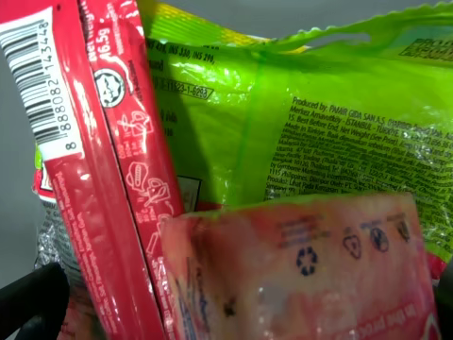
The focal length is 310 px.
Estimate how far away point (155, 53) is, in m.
0.094
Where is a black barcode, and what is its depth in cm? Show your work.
Position in the image: (18, 39)
Edge pixels: (20, 26), (55, 139)
Size in the image = √((55 − 20)² + (139 − 26)²) = 118 px
Real size ≈ 3.0 cm
Distance from the camera = focal length × real size / size in the image = 310 × 3.0 / 118 = 7.9 cm
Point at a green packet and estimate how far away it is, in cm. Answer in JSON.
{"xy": [383, 112], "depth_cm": 9.2}
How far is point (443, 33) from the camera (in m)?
0.091
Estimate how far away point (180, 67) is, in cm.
9.5
